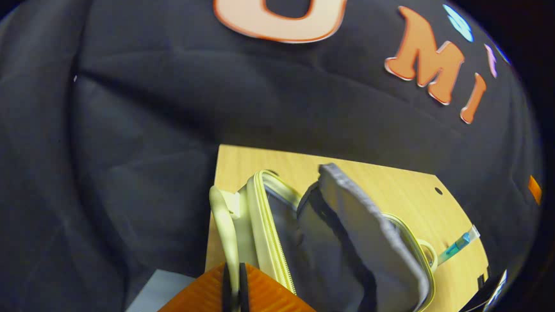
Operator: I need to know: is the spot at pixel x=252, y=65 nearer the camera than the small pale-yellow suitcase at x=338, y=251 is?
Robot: Nope.
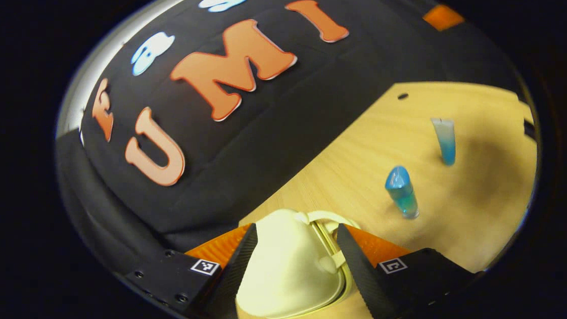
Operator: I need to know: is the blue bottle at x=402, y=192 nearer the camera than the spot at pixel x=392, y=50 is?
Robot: Yep.
